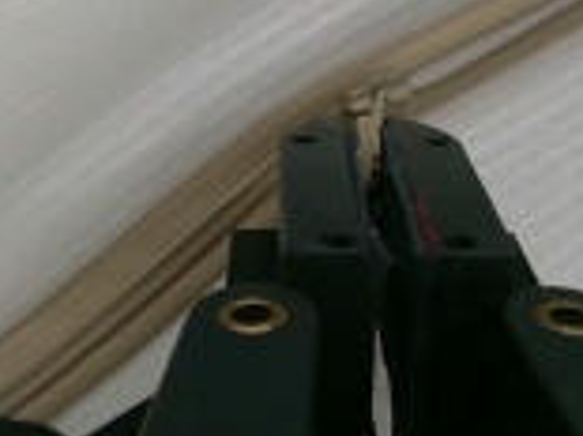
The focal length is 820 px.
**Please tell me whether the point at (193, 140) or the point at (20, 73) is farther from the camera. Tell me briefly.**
It's the point at (20, 73).

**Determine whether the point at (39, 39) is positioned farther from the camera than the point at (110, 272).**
Yes.

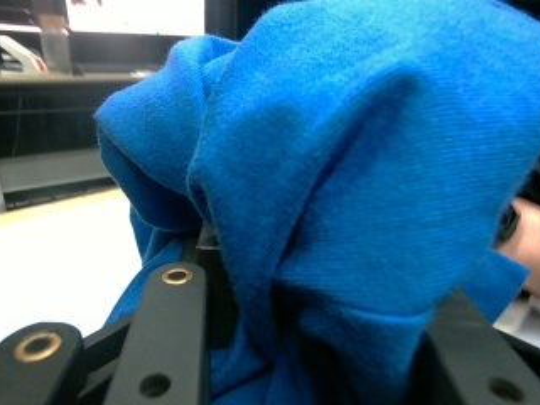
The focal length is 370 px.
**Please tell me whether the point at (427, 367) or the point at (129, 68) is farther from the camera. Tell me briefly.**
It's the point at (129, 68).

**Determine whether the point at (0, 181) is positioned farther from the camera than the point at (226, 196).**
Yes.

